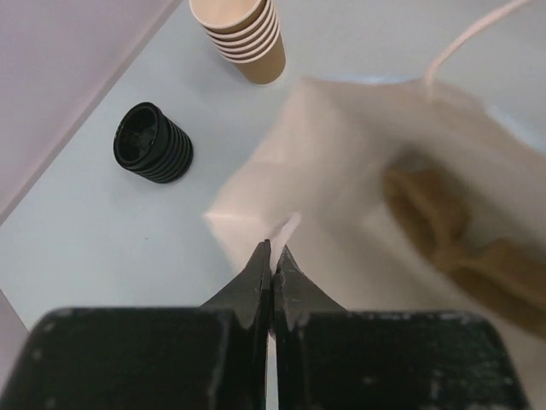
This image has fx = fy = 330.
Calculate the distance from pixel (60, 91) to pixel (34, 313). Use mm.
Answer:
Approximately 365 mm
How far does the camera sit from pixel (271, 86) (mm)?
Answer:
Approximately 491 mm
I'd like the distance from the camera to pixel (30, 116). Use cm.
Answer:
Approximately 53.1 cm
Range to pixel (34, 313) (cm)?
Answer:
Approximately 54.3 cm
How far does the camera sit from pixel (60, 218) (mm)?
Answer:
Approximately 558 mm
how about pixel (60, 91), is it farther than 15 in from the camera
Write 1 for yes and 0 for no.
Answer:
1
